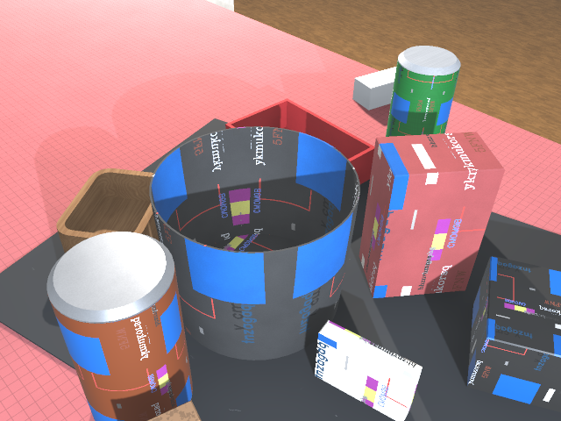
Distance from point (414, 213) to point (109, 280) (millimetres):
210 millimetres
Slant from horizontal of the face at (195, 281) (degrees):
87 degrees
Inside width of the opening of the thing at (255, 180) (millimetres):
138 millimetres
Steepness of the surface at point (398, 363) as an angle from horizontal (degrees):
0 degrees
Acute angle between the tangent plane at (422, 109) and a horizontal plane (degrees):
90 degrees
